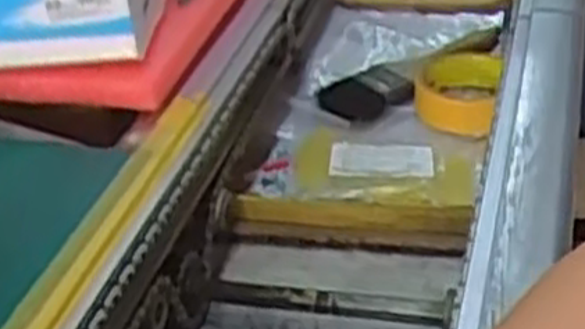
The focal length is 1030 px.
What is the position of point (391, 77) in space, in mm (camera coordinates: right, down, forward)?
(76, -67, 790)

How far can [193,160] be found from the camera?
0.617 metres

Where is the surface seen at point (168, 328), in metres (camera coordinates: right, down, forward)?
(-0.072, 0.095, 0.594)

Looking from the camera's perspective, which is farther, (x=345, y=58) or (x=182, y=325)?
(x=345, y=58)

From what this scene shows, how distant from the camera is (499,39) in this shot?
2.665 feet

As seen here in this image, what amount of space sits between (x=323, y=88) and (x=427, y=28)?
11.6cm

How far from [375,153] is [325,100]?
0.281 feet

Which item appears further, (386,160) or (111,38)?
(386,160)

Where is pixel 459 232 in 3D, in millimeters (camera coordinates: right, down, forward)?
(109, 44, 666)

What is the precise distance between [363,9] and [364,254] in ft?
0.928

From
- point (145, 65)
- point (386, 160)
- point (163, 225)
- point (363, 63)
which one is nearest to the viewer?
point (163, 225)

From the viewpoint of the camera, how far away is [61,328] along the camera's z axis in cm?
48.3

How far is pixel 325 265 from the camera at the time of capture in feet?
2.222

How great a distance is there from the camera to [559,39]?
686 mm

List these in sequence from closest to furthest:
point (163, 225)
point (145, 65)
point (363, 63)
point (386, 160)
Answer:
1. point (163, 225)
2. point (145, 65)
3. point (386, 160)
4. point (363, 63)

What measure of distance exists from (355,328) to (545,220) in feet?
0.480

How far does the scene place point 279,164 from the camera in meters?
0.741

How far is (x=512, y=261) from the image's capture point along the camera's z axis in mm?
488

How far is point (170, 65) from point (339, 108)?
17.1 centimetres

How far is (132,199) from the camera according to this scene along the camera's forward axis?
561 mm

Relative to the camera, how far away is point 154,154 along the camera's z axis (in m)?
0.591

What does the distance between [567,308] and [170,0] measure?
41.1 centimetres
